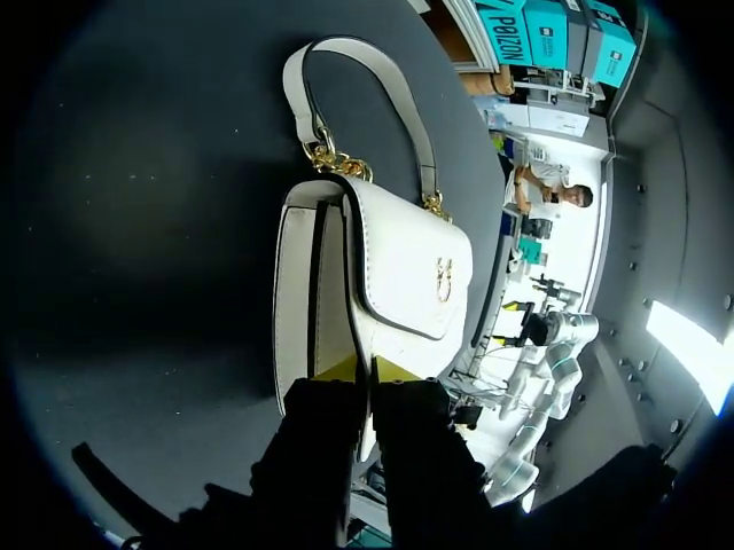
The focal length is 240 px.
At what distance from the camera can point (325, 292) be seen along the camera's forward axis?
0.357 feet

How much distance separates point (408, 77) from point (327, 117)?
4.68 inches

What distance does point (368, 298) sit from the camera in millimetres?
94

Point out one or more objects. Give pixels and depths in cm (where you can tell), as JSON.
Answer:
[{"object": "curved handle", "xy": [396, 86], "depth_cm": 14.9}, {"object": "handbag", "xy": [390, 269], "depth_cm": 10.4}, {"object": "small gold clasp", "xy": [444, 276]}]

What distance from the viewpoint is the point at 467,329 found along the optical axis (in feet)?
2.350

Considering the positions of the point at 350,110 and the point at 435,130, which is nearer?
the point at 350,110

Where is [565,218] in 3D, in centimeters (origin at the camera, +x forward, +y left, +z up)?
(377.1, -422.8, 115.1)

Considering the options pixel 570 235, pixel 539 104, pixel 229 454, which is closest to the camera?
pixel 229 454

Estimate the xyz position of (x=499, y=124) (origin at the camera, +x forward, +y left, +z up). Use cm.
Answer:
(333.2, -242.0, 270.3)

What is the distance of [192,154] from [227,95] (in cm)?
3.1

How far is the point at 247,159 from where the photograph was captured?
92 mm

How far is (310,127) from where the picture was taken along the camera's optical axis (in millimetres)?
104

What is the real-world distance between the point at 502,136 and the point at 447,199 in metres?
5.002

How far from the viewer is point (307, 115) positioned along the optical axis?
0.100m

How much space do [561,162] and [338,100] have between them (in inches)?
233.64

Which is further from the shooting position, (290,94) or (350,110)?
(350,110)

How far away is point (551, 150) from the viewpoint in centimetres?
352.0

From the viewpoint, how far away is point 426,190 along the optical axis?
0.230 meters
